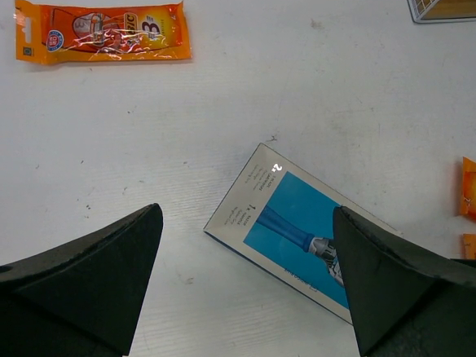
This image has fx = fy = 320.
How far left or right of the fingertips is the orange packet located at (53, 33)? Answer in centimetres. 22.8 to the left
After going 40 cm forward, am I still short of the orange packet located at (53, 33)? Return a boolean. false
